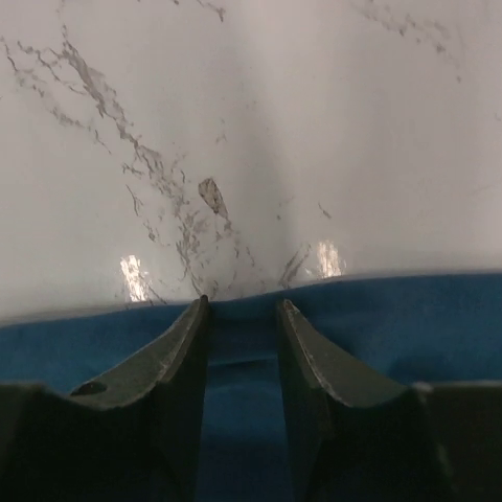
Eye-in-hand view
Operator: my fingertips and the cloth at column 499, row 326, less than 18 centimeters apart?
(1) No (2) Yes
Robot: 2
